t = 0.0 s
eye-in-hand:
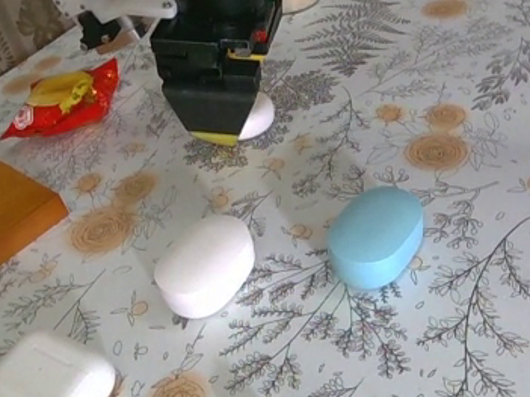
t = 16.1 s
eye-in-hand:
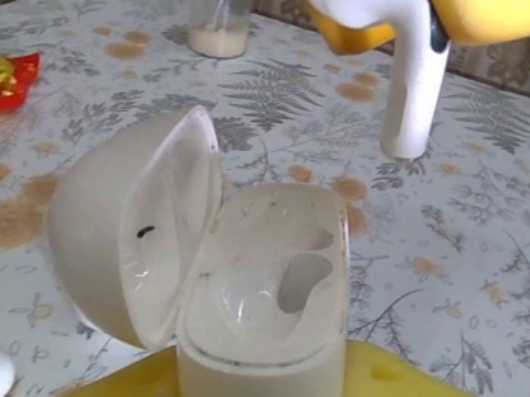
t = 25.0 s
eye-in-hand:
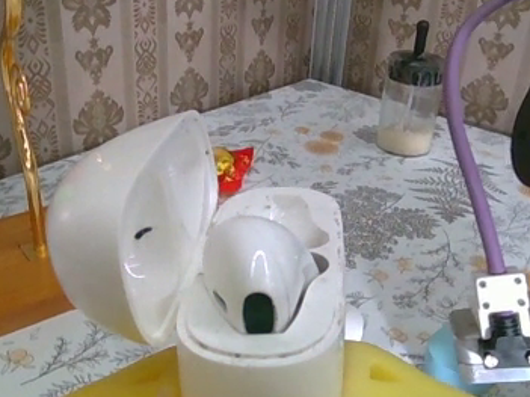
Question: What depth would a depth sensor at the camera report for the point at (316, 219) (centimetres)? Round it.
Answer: That's 9 cm.

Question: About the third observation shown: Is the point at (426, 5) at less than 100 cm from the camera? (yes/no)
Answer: yes

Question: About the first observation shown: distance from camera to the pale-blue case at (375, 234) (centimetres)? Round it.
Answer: Around 30 cm.

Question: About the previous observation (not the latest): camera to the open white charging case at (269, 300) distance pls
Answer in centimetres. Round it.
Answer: It's about 7 cm away.

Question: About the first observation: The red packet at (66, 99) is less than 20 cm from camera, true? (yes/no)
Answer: no

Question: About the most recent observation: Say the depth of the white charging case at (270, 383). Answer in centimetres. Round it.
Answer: About 6 cm.

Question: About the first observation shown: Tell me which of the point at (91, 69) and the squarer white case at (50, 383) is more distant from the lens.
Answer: The point at (91, 69) is deeper.

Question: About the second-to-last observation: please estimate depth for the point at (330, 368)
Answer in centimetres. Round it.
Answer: The point at (330, 368) sits about 7 cm away.

